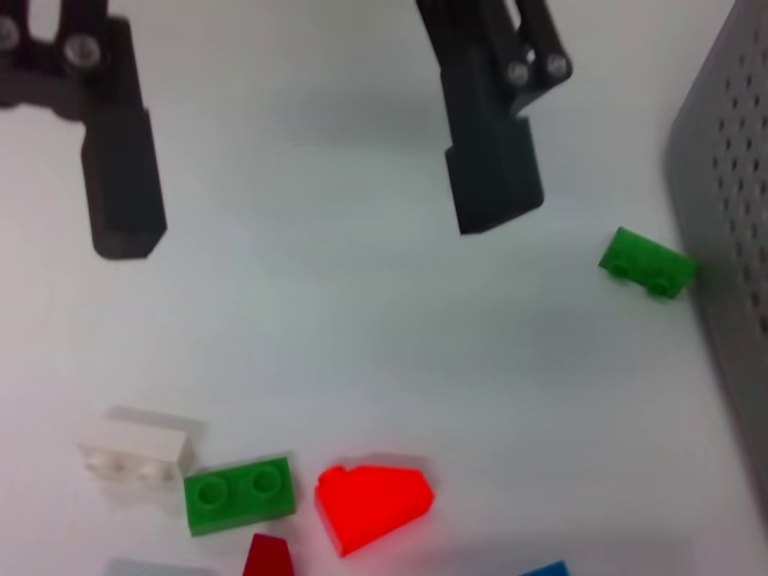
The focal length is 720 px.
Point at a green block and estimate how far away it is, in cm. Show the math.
Pixel: (235, 497)
Endpoints: (186, 507), (292, 486)
Size in the image = √((292 − 186)² + (507 − 486)²) = 108 px
Physical size ≈ 3.0 cm
Depth = focal length × physical size / size in the image = 720 × 3.0 / 108 = 20.0 cm
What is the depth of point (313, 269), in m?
0.272
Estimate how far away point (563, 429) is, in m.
0.246
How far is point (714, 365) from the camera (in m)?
0.264
